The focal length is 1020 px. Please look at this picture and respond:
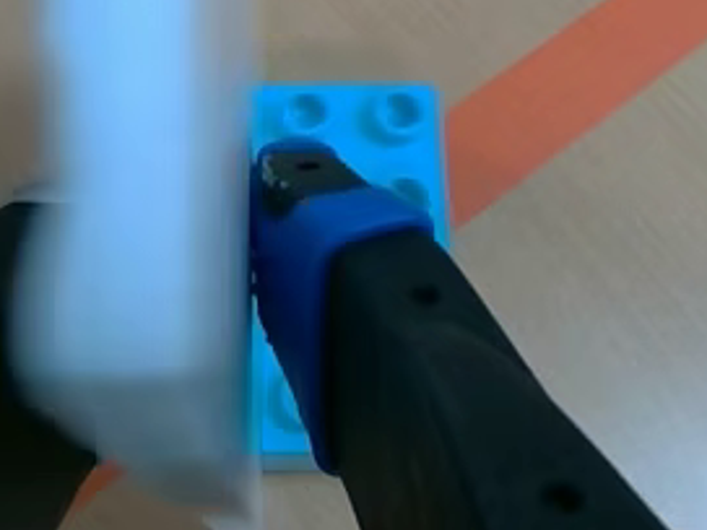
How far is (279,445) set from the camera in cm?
16.7

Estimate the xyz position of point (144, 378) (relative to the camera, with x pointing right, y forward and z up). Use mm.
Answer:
(-15, 76, -8)

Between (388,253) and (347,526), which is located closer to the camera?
(388,253)

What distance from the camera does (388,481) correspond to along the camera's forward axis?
0.089m

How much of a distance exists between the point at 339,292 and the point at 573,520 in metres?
0.039

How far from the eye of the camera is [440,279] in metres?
0.096

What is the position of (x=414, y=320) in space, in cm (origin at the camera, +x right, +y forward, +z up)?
(0.5, 8.8, -0.5)

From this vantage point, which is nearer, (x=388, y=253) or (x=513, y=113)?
(x=388, y=253)

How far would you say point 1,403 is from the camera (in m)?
0.092

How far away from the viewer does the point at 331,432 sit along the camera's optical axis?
109mm

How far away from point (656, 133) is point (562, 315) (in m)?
0.044

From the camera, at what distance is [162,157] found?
0.251ft

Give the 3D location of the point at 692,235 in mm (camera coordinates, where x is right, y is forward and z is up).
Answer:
(66, 200, 6)

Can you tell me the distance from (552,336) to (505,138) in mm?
40

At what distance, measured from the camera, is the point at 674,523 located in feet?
0.599

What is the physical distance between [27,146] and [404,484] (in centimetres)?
13.6

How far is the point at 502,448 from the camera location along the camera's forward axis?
72 millimetres

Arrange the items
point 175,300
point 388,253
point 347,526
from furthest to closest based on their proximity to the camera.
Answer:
1. point 347,526
2. point 388,253
3. point 175,300

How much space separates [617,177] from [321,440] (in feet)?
0.375

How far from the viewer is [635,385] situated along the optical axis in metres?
0.190

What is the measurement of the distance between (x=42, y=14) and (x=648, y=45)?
5.00 inches

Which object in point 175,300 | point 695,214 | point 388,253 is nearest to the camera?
point 175,300

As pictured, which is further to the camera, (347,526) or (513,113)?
(513,113)
